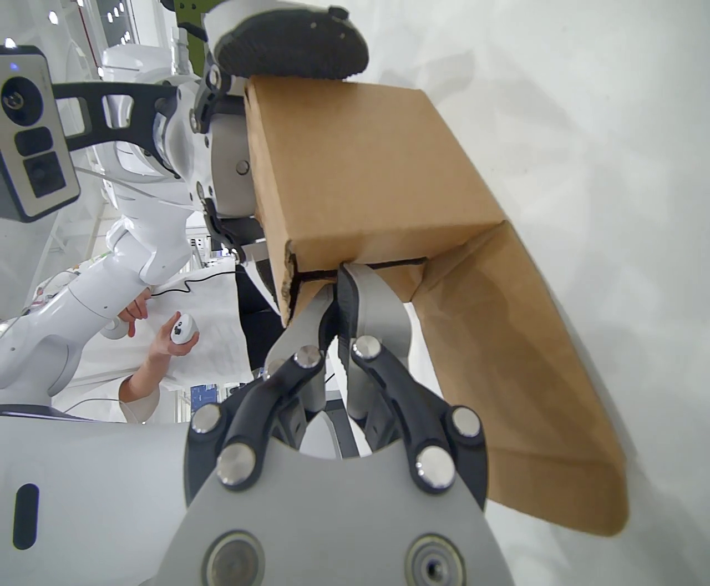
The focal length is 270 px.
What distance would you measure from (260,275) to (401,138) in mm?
104

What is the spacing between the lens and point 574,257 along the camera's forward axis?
0.073 metres

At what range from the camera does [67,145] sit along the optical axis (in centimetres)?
12.6

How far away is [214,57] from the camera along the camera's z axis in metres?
0.083

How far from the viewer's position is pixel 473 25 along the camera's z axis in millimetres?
89

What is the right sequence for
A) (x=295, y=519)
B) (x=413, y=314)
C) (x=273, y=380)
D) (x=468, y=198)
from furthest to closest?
(x=413, y=314) → (x=468, y=198) → (x=273, y=380) → (x=295, y=519)

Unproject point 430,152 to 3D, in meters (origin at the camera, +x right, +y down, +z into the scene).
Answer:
(0.031, -0.048, 0.101)

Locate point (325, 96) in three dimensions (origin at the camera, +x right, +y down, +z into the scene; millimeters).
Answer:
(-9, -68, 98)

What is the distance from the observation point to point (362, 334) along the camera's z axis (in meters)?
0.089

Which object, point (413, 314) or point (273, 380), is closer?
point (273, 380)

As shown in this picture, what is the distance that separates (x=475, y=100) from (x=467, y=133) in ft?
0.037

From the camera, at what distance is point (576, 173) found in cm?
6.9

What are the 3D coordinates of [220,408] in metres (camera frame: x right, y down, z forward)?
(-0.034, 0.035, 0.068)

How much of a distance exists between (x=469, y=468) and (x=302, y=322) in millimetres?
66

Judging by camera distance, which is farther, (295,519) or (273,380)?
(273,380)

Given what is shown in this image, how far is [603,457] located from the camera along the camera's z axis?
7.0cm

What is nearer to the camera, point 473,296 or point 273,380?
point 273,380

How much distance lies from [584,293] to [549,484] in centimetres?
7.4

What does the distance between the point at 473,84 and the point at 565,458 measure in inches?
5.40

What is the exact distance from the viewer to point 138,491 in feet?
1.042

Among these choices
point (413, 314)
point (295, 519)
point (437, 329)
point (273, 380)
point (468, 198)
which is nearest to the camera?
point (295, 519)

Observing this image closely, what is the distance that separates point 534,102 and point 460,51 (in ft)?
0.139

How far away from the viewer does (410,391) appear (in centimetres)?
7.0
